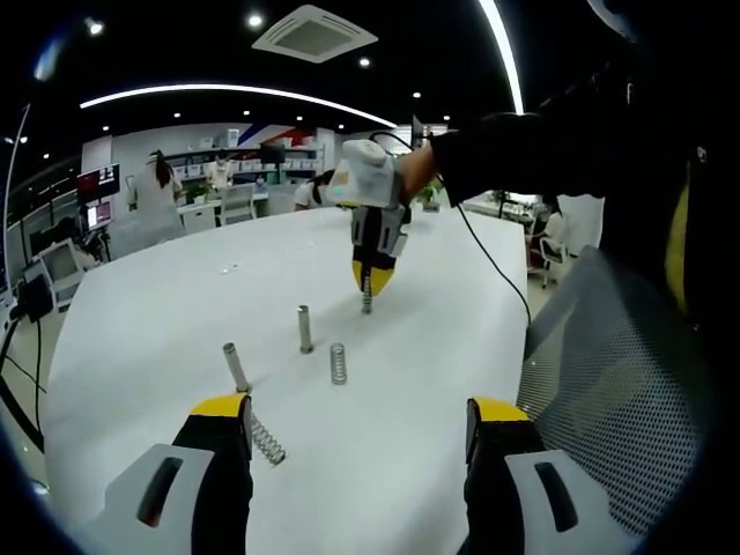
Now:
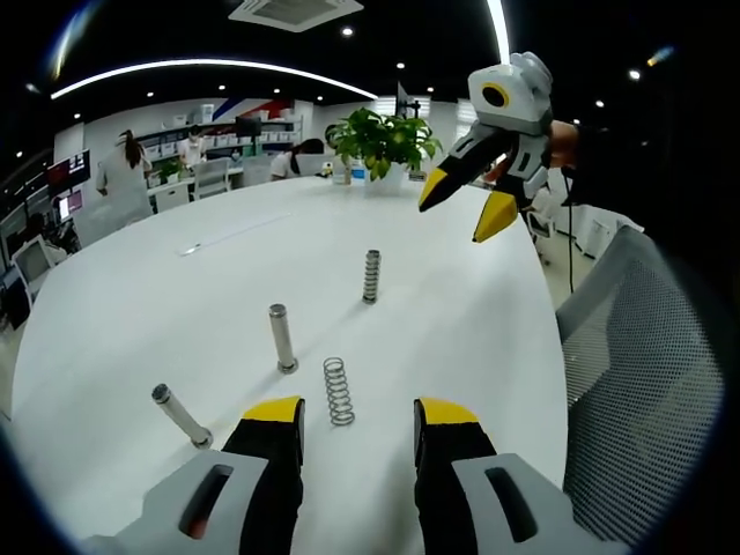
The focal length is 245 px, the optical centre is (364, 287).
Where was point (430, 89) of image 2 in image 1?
[447, 118]
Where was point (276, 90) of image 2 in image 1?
[299, 118]
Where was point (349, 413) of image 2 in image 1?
[345, 378]
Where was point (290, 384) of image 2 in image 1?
[308, 360]
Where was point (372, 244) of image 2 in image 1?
hidden
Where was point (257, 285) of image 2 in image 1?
[286, 298]
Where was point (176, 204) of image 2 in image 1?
[205, 226]
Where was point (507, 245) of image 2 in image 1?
[499, 271]
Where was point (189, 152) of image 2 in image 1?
[216, 175]
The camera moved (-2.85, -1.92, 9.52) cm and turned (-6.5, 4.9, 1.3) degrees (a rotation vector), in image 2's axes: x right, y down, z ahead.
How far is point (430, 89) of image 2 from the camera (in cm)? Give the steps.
Same point in image 1: (447, 118)
Lens distortion: too large to triangulate
Estimated depth ≈ 406.0 cm
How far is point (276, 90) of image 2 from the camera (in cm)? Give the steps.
Same point in image 1: (299, 118)
Lens distortion: too large to triangulate
Estimated depth ≈ 434.1 cm
